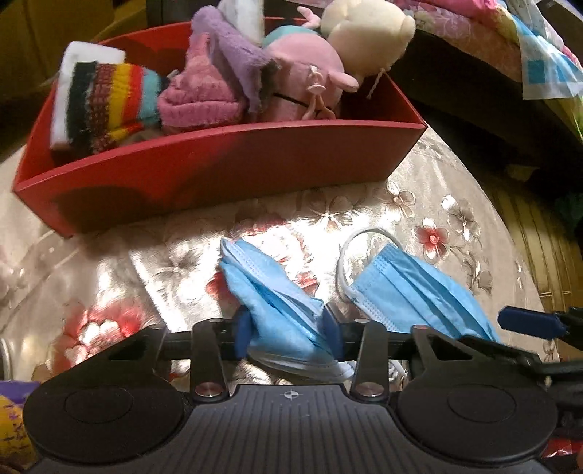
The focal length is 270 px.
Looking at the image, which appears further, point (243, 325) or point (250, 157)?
point (250, 157)

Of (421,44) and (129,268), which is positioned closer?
(129,268)

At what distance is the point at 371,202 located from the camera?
21.5cm

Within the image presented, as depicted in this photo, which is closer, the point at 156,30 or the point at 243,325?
the point at 243,325

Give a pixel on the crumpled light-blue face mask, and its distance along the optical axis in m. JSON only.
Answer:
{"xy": [271, 299], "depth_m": 0.137}

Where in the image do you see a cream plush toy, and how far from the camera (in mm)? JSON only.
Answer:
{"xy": [368, 33], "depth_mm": 148}

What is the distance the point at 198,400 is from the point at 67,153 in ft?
0.612

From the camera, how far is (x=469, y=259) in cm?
21.5

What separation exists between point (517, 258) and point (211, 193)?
1.068 feet

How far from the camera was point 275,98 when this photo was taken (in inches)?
6.20

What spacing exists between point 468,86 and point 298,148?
508 mm

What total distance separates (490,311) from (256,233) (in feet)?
0.736

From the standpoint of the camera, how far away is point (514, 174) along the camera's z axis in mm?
703

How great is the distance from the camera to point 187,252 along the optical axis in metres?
0.172

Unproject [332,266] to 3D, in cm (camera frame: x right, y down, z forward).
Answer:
(2.9, 1.4, 18.8)

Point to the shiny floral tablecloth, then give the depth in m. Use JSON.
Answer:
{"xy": [364, 215], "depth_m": 0.209}

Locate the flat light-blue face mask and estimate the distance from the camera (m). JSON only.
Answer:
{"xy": [415, 287], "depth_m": 0.183}

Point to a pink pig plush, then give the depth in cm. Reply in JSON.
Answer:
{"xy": [309, 80], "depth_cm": 15.1}

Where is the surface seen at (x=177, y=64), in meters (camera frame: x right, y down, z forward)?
(-0.119, -0.191, 0.221)

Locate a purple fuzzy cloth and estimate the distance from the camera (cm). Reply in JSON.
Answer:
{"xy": [233, 62], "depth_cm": 12.8}

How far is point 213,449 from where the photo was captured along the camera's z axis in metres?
0.042

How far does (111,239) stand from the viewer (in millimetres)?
163

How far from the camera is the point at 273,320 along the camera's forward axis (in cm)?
12.9
